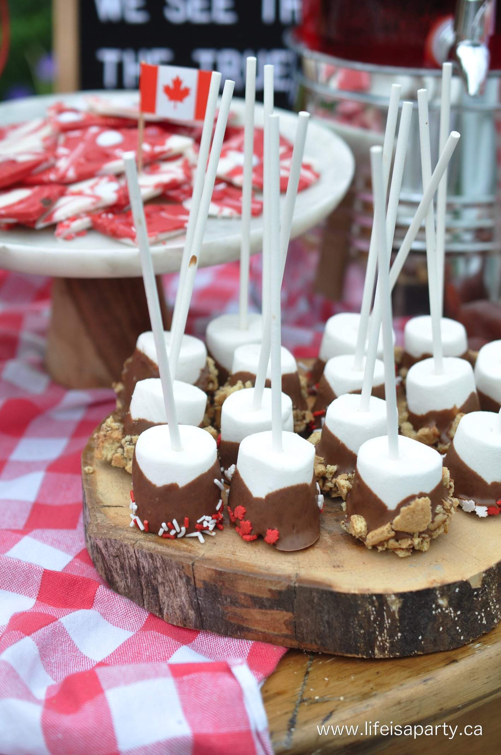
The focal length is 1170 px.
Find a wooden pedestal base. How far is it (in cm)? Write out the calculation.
Pixel: (95, 328)
Opposite edges: (57, 382), (131, 278)
Apparent span = √((131 − 57)² + (382 − 278)²) = 128 px
Real span ≈ 7.2 cm
Depth = focal length × real span ÷ apparent span = 1170 × 7.2 ÷ 128 = 65.8 cm
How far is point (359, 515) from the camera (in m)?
0.462
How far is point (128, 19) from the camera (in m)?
0.842
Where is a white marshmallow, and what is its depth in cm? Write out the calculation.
Pixel: (399, 469)
Opposite edges: (357, 466), (441, 472)
Apparent span = √((441 − 357)² + (472 − 466)²) = 84 px
Real span ≈ 3.3 cm
Depth = focal length × real span ÷ apparent span = 1170 × 3.3 ÷ 84 = 46.0 cm
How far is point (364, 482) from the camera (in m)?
0.455
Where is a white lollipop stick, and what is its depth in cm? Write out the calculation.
Pixel: (275, 279)
Opposite edges: (275, 115), (277, 451)
Apparent span = √((277 − 275)² + (451 − 115)²) = 336 px
Real span ≈ 12.5 cm
Depth = focal length × real span ÷ apparent span = 1170 × 12.5 ÷ 336 = 43.5 cm
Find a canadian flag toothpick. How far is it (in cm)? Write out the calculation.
Pixel: (174, 92)
Opposite edges: (140, 85), (207, 97)
Apparent span = √((207 − 140)² + (97 − 85)²) = 68 px
Real span ≈ 3.1 cm
Depth = focal length × real span ÷ apparent span = 1170 × 3.1 ÷ 68 = 53.3 cm
